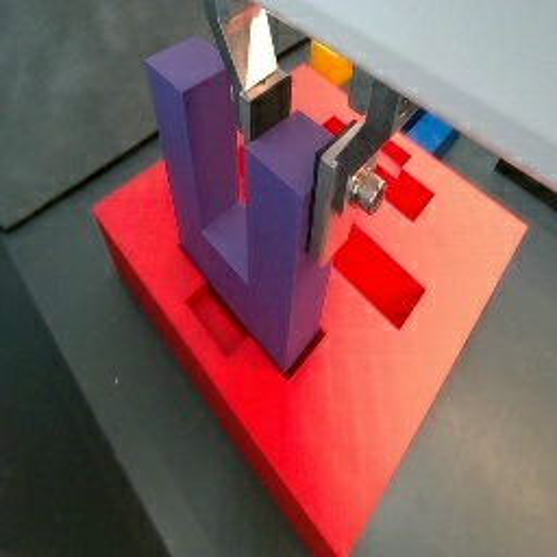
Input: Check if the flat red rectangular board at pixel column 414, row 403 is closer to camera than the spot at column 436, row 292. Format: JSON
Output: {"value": true}
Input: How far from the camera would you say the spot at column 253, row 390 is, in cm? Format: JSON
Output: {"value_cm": 18.8}
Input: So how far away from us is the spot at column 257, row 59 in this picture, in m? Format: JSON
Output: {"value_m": 0.133}
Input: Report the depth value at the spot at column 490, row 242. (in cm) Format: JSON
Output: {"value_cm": 24.5}
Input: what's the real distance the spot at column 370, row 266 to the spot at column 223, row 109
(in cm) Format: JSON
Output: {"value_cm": 14.1}
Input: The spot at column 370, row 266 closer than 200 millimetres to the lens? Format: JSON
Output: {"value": false}
